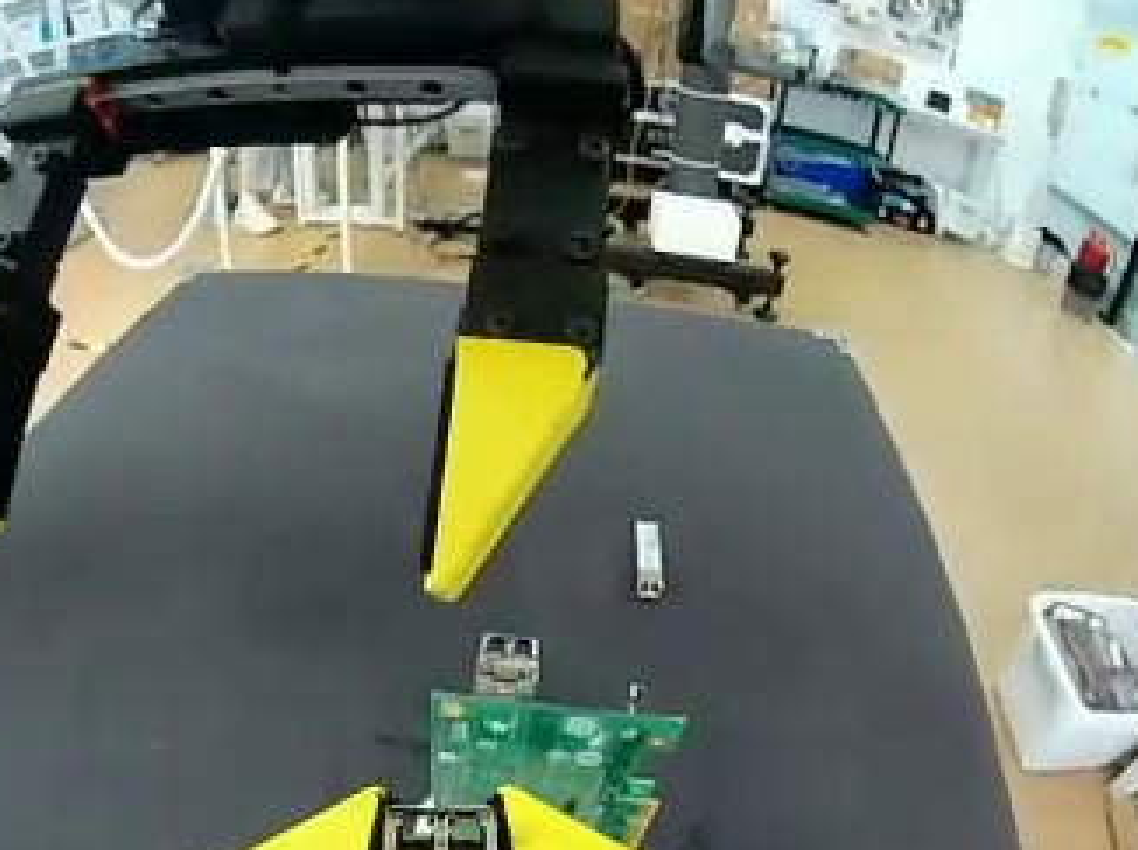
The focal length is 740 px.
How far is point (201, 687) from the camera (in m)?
0.353
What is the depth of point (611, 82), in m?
0.107
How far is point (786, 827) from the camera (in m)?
0.300
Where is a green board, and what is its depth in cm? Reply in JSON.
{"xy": [572, 753], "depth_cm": 19.5}
